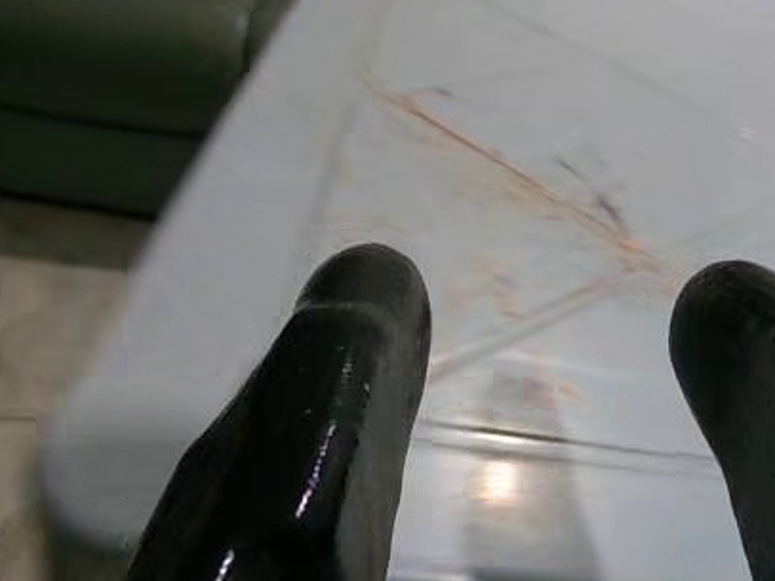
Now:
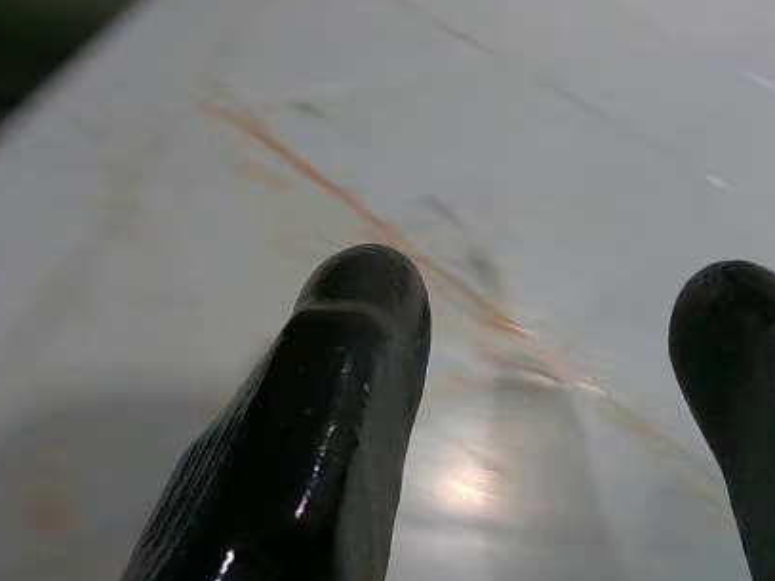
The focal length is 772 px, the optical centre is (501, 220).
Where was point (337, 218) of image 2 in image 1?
[490, 173]
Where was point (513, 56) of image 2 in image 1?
[592, 48]
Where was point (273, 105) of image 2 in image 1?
[417, 90]
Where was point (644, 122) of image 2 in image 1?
[710, 101]
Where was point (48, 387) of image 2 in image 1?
hidden
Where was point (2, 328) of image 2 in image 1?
[284, 247]
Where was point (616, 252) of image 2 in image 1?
[708, 199]
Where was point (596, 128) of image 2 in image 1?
[673, 105]
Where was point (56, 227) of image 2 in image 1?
[292, 179]
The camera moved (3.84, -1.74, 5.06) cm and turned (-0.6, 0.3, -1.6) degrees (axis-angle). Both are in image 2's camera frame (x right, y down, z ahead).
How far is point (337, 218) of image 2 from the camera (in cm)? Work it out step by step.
In image 1: (490, 173)
Lens distortion: small
With the camera's turn undone = (490, 173) rotated by (0.6, -0.3, 1.6) degrees = (487, 165)
Parallax in x = 487 - 337 = 150 px
Pixels from centre = 487 - 501 = -14 px
Depth = (focal length · move right - pixels from centre · move ahead) / parallax = (772 · 3.84 - (-14) · 5.06) / 150 = (2964.48 - (-70.84)) / 150 = 3035.32 / 150 = 20.2 cm
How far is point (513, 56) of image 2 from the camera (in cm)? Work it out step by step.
In image 1: (592, 48)
Lens distortion: small
With the camera's turn undone = (592, 48) rotated by (0.6, -0.3, 1.6) degrees = (593, 42)
Parallax in x = 593 - 513 = 80 px
Pixels from centre = 593 - 501 = 92 px
Depth = (focal length · move right - pixels from centre · move ahead) / parallax = (772 · 3.84 - 92 · 5.06) / 80 = (2964.48 - 465.52) / 80 = 2498.96 / 80 = 31.2 cm
